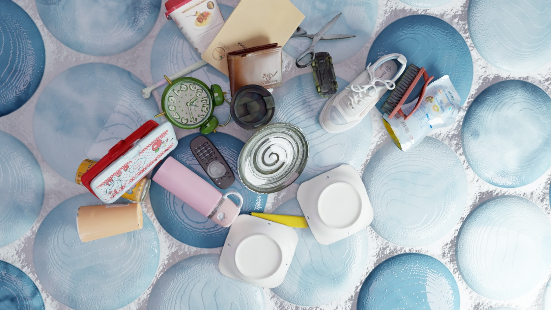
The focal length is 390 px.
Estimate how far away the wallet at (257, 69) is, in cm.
86.3
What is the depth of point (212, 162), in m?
0.886
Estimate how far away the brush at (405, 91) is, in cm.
90.9
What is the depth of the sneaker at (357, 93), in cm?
89.4
